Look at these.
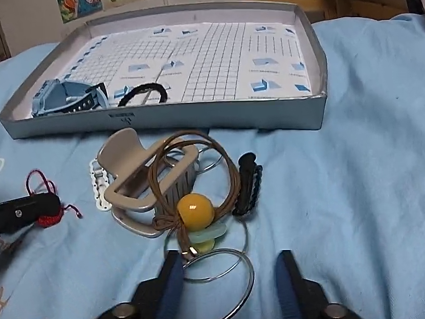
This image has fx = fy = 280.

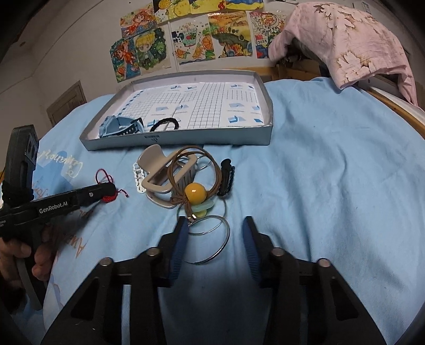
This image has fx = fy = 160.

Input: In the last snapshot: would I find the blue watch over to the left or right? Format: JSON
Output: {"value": "left"}
